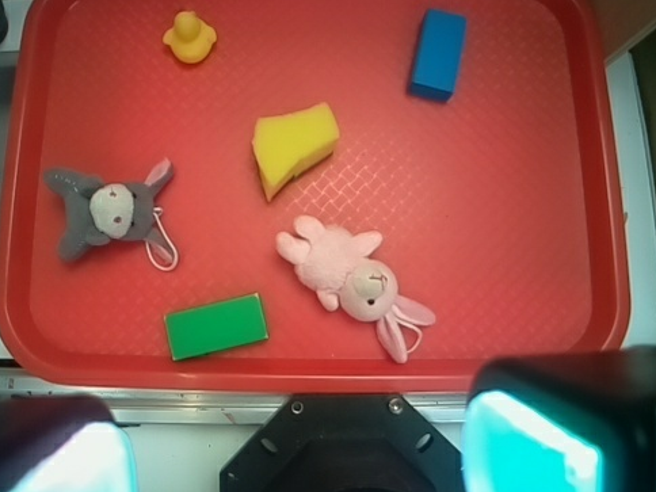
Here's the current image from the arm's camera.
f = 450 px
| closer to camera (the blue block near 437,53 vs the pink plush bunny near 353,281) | pink plush bunny |
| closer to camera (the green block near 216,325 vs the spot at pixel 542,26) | green block near 216,325 |
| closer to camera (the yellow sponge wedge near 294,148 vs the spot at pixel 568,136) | yellow sponge wedge near 294,148 |
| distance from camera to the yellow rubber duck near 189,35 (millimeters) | 292 |
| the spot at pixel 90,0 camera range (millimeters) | 303 |
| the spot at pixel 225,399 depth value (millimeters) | 281 |
